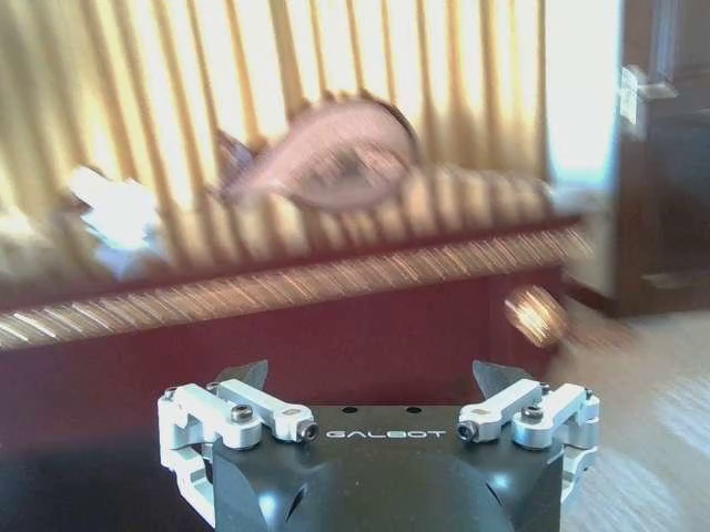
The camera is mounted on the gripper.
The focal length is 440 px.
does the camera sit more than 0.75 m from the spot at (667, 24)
yes
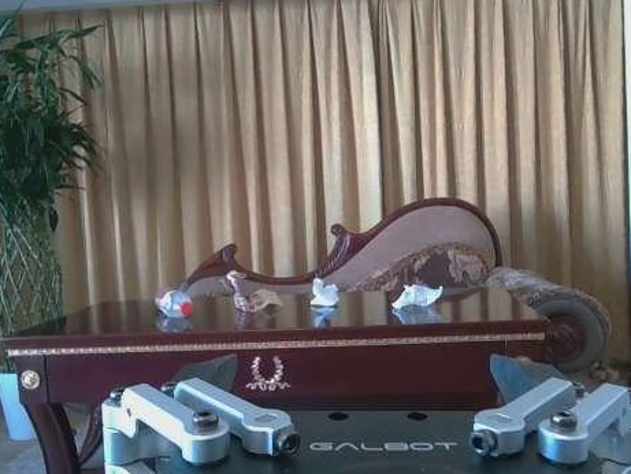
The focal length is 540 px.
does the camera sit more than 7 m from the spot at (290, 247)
no
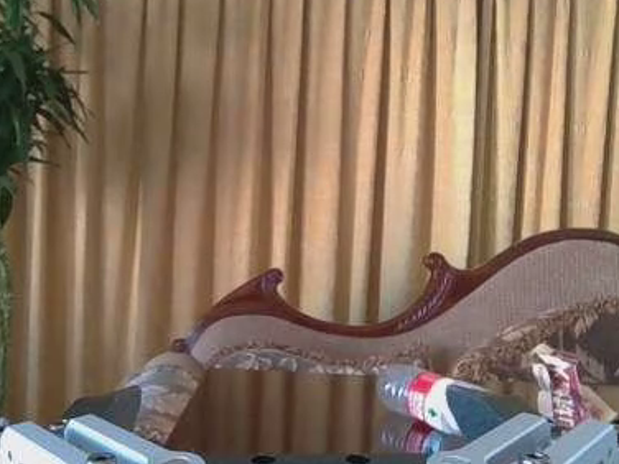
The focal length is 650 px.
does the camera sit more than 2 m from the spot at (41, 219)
yes
